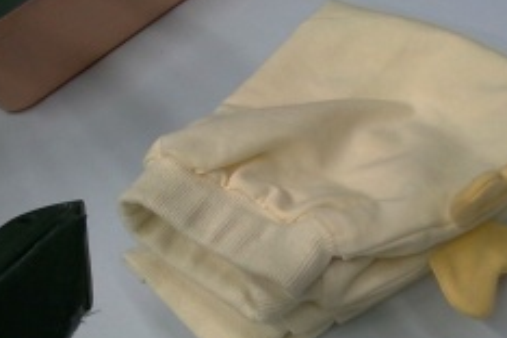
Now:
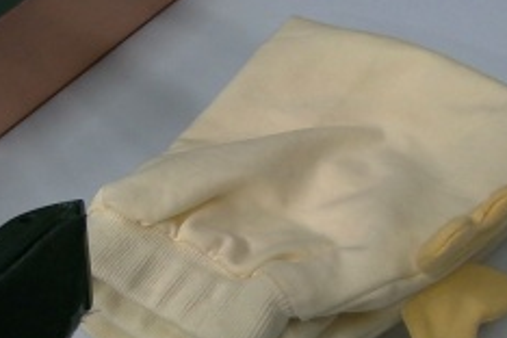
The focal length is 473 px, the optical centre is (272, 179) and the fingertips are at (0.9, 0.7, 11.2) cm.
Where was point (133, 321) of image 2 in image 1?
[184, 259]
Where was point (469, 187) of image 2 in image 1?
[494, 154]
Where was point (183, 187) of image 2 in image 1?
[235, 141]
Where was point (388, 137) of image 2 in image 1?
[418, 111]
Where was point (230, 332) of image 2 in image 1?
[280, 265]
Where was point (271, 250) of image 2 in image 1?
[315, 200]
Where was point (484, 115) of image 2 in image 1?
out of view
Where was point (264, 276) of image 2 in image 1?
[310, 219]
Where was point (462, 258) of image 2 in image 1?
[488, 214]
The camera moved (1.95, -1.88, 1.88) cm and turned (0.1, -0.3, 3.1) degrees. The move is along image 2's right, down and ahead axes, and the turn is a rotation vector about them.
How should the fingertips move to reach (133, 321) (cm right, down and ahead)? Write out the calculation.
Match in image 1: (184, 259)
Lens distortion: small
Corrected for the turn = (184, 259) rotated by (-0.1, 0.3, -3.1) degrees = (191, 264)
Shift in x = 191 - 133 = 58 px
Pixels from centre = 191 - 272 = -81 px
Depth = (focal length · move right - pixels from centre · move ahead) / shift = (473 · 1.95 - (-81) · 1.88) / 58 = (922.35 - (-152.28)) / 58 = 1074.63 / 58 = 18.5 cm
Right of the camera = (x - centre x) · depth / focal length = (133 - 272) · 18.5 / 473 = -5.4 cm
Down from the camera = (y - centre y) · depth / focal length = (321 - 179) · 18.5 / 473 = 5.6 cm
From the fingertips = (right, down, depth) - fingertips = (-5.4, 5.6, 18.5) - (0.9, 0.7, 11.2) = (-6.3, 4.9, 7.3) cm
If I closed now, would that point be between the fingertips? no
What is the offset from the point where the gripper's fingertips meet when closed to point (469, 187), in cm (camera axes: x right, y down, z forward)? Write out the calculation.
Match in image 1: (494, 154)
Lens distortion: small
Corrected for the turn = (494, 154) rotated by (-0.1, 0.3, -3.1) degrees = (495, 143)
Shift in y = 143 - 187 = -44 px
Pixels from centre = 143 - 179 = -36 px
Depth = (focal length · move down - pixels from centre · move ahead) / shift = (473 · (-1.88) - (-36) · 1.88) / (-44) = (-889.24 - (-67.68)) / (-44) = -821.56 / (-44) = 18.7 cm
Right of the camera = (x - centre x) · depth / focal length = (469 - 272) · 18.7 / 473 = 7.8 cm
Down from the camera = (y - centre y) · depth / focal length = (187 - 179) · 18.7 / 473 = 0.3 cm
From the fingertips = (right, down, depth) - fingertips = (7.8, 0.3, 18.7) - (0.9, 0.7, 11.2) = (6.9, -0.4, 7.5) cm
If I closed now, would that point be between the fingertips? no
